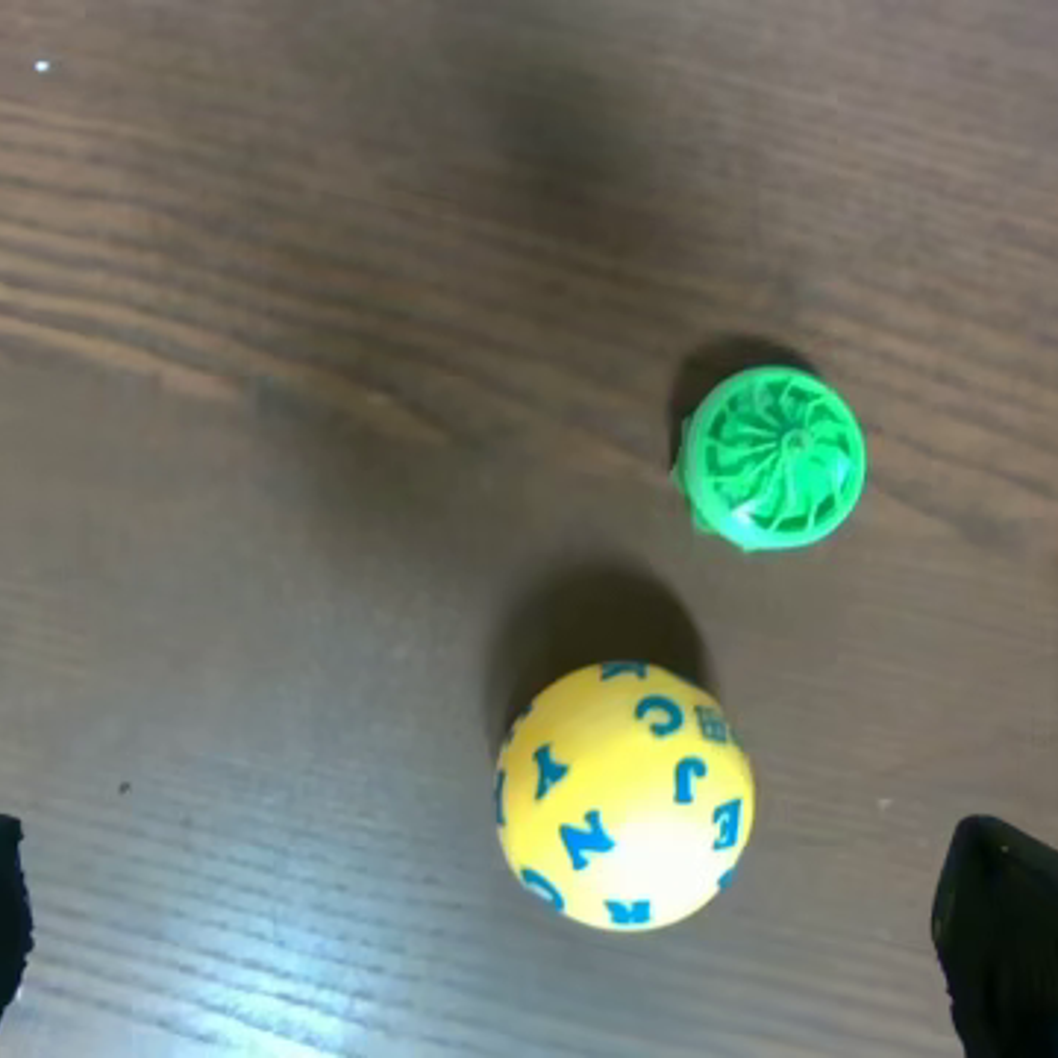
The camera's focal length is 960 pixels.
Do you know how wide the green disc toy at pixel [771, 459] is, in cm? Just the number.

5.2

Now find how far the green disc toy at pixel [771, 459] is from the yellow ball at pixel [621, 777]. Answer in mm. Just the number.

102

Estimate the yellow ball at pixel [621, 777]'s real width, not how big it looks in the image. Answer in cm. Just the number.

6.0

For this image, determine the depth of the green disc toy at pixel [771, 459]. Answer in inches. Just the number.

10.4

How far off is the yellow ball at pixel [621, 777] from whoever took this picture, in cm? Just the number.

21.9

